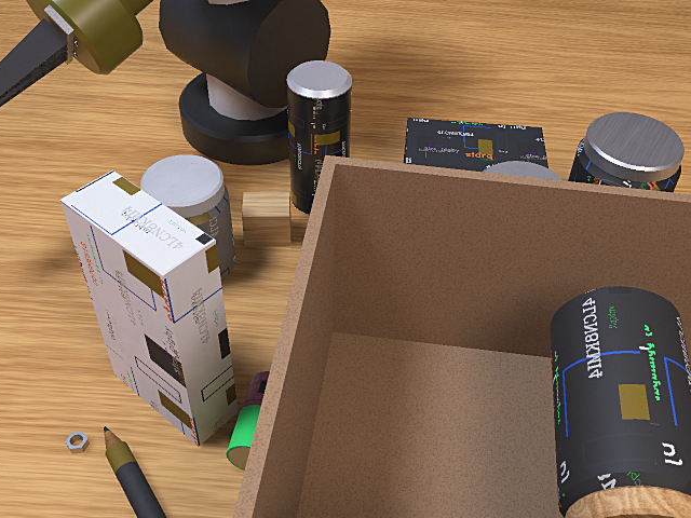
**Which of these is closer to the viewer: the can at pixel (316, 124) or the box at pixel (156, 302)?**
The box

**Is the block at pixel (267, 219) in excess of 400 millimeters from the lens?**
Yes

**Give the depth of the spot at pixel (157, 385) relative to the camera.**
529 millimeters

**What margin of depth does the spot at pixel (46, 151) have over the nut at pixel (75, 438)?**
226 millimeters

